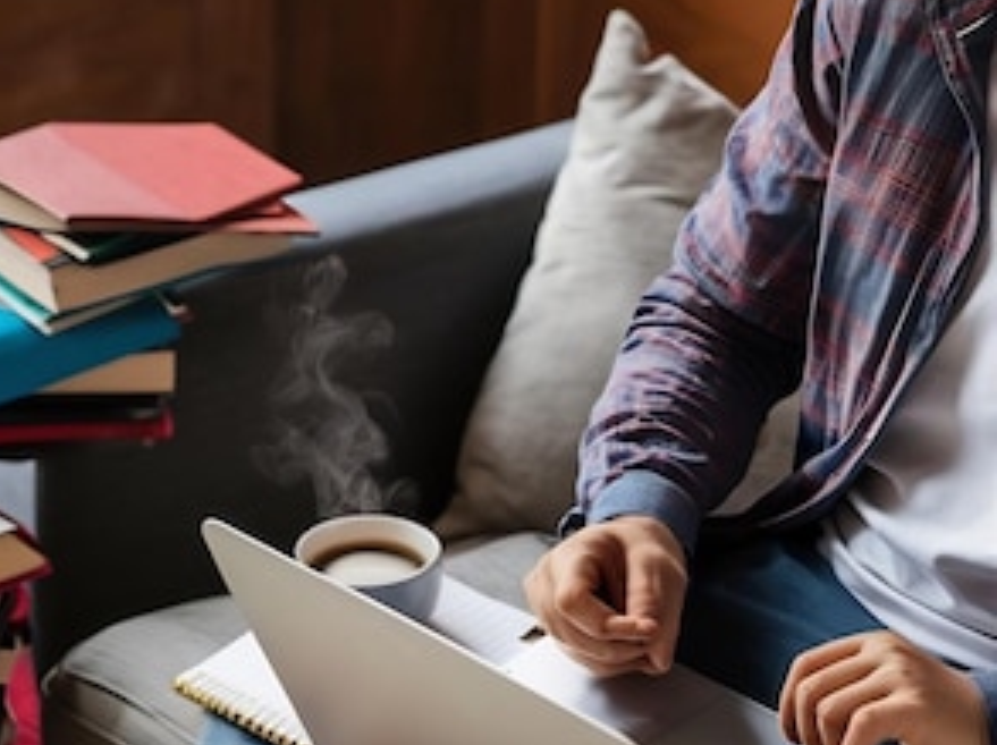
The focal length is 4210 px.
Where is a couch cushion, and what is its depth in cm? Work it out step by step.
Pixel: (590, 284)
Endpoints: (508, 528), (672, 59)
Span in pixels = √((672 - 508)² + (528 - 59)²) = 497 px
Real span ≈ 37.3 cm
Depth = focal length · real span / span in pixels = 4210 · 37.3 / 497 = 316.0 cm
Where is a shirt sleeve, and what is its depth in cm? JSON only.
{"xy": [719, 307], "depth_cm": 287.5}
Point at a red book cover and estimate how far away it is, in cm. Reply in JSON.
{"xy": [117, 175], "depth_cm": 303.9}
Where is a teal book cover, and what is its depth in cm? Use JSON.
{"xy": [5, 345], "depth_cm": 296.5}
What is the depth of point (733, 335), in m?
2.880
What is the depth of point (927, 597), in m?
2.748
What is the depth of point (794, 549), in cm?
286.5
